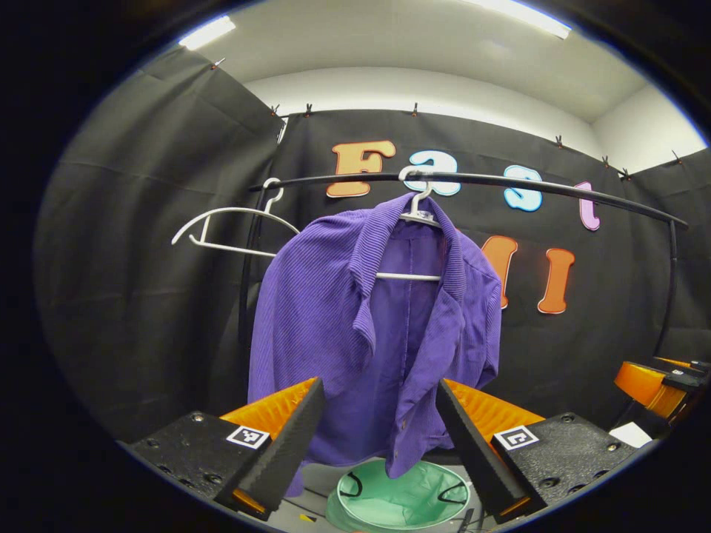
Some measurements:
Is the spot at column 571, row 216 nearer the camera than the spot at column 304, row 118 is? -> yes
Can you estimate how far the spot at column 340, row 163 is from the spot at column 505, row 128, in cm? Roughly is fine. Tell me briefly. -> My estimate is 76 cm.
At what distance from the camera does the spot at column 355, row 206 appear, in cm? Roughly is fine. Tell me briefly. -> Close to 86 cm.
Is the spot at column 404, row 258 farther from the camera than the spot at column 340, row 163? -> no
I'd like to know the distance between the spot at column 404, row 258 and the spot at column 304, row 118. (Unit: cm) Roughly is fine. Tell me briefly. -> It comes to 118 cm.
